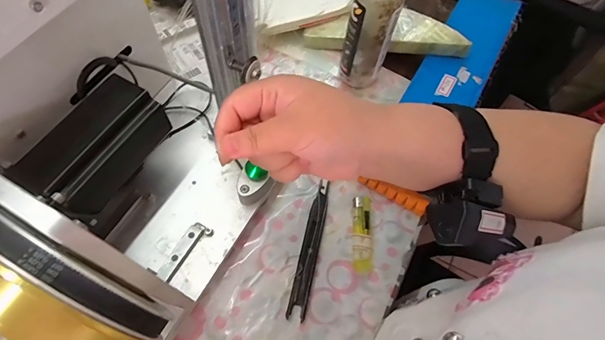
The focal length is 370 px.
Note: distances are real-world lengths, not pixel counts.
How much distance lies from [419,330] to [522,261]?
0.346 feet

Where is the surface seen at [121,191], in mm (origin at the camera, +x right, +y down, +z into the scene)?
(-174, 21, 354)

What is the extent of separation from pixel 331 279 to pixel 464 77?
295mm

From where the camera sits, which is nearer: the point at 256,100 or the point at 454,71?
the point at 256,100

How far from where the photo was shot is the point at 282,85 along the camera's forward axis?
24.6cm

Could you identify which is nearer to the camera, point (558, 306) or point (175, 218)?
point (558, 306)

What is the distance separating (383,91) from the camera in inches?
18.39

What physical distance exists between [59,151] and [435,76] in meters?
0.42

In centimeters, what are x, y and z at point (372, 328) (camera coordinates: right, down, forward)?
(6.6, 14.9, 34.6)

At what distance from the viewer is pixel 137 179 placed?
367mm

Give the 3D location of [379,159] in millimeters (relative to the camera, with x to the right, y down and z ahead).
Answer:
(52, -7, 247)

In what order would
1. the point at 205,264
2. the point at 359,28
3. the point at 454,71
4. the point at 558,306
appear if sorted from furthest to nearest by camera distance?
1. the point at 454,71
2. the point at 359,28
3. the point at 205,264
4. the point at 558,306

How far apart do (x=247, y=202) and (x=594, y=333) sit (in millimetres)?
284

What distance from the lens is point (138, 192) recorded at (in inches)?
14.34

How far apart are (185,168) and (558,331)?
0.34m

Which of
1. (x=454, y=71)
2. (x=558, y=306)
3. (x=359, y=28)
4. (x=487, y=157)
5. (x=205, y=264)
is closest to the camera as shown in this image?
(x=558, y=306)

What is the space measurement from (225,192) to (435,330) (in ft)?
0.76

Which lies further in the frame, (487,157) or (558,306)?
(487,157)

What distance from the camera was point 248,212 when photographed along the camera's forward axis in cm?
37.5

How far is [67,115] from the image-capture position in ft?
1.07

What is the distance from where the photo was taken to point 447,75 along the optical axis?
45.2 cm

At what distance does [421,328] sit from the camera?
311mm

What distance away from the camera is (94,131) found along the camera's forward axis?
0.34 metres
